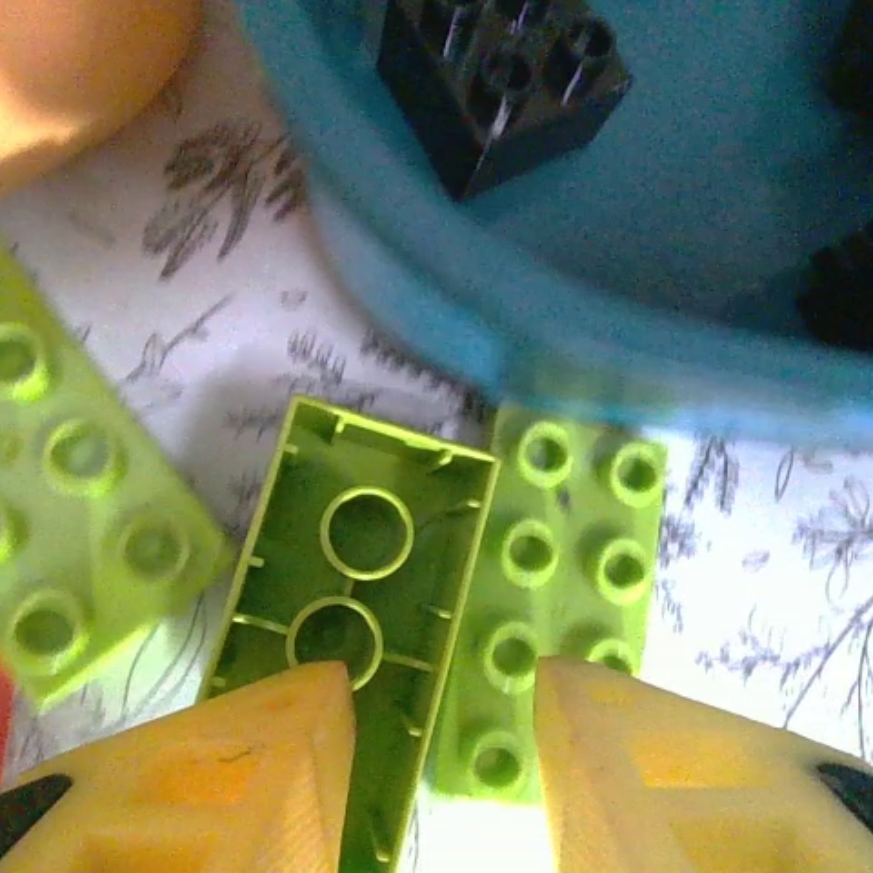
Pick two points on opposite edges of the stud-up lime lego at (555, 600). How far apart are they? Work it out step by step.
True span: about 6.0 cm
Edges: (510, 802), (594, 425)
Span in the image = sqrt((594 - 510)^2 + (802 - 425)^2) = 386 px
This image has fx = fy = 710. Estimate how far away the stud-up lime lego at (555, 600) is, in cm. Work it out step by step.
Distance = focal length * true span / span in the image = 710 * 6.0 / 386 = 11.0 cm
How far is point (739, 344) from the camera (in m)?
0.06
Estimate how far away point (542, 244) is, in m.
0.13
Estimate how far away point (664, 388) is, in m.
0.07
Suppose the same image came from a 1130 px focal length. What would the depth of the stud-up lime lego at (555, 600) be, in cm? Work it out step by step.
Distance = focal length * true span / span in the image = 1130 * 6.0 / 386 = 17.6 cm
